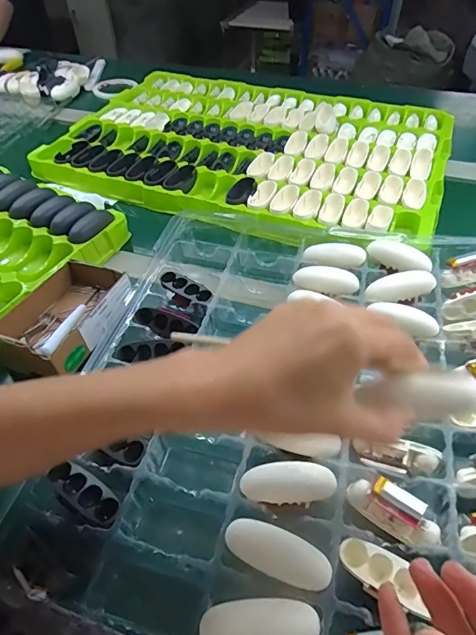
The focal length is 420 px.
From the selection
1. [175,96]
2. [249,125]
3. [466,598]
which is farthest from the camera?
[175,96]

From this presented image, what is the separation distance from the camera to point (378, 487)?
28.7 cm

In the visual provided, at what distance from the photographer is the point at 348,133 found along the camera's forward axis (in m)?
0.700

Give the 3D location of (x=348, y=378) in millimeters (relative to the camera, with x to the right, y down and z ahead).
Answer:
(52, 29, 200)

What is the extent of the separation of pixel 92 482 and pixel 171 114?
0.640 m

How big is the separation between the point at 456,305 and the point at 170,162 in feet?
1.450

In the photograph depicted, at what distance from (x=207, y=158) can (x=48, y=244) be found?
0.956 feet

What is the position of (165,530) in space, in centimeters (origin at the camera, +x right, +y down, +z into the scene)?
(-5.6, 16.3, 32.3)

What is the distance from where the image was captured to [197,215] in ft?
1.701

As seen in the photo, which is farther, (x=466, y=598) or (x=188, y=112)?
(x=188, y=112)

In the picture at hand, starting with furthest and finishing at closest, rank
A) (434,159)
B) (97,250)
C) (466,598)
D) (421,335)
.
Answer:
(434,159)
(97,250)
(421,335)
(466,598)

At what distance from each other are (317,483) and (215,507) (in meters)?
0.076

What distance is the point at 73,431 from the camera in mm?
224

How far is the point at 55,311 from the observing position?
44.8cm

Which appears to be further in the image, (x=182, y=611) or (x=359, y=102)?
(x=359, y=102)

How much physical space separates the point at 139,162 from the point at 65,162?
110 mm

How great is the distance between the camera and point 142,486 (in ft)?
1.032

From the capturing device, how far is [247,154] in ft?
2.134

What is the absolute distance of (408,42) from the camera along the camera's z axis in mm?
1768

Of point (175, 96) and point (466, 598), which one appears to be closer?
point (466, 598)

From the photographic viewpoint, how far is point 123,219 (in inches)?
20.89

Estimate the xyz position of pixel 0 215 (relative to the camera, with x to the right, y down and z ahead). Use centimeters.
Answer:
(-29.2, -12.5, 51.8)

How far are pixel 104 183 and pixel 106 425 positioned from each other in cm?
47.9
